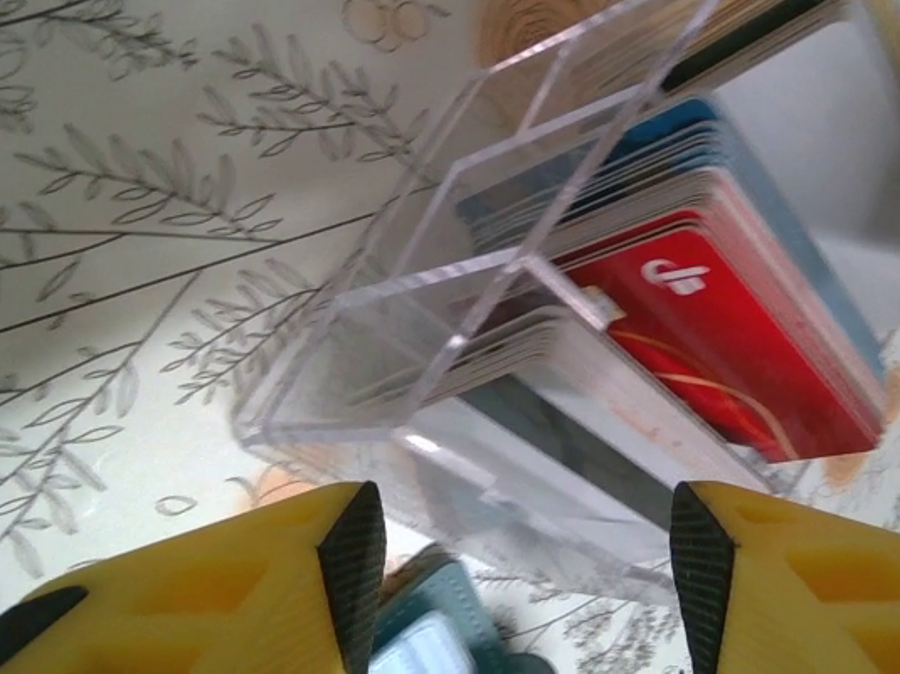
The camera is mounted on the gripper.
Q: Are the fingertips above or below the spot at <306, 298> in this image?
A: Below.
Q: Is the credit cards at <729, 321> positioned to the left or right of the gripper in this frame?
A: Right.
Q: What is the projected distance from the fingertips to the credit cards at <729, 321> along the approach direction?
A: 31 mm.
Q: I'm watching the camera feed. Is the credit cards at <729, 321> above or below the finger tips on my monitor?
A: Above.
